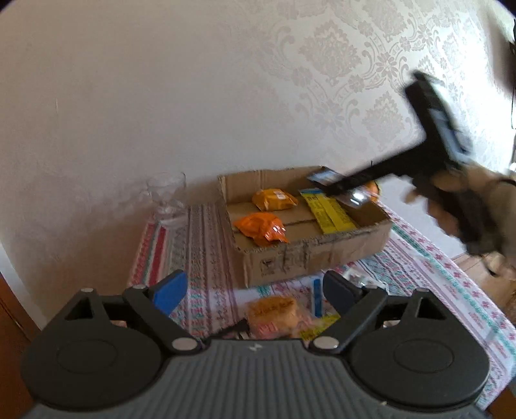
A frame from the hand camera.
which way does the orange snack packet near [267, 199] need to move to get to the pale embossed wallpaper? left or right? left
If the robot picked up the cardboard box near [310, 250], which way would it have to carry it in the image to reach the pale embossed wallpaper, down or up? up
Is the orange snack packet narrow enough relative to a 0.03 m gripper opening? nope
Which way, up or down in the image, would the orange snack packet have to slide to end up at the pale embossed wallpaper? up
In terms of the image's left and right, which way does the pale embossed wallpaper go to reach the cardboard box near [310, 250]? right
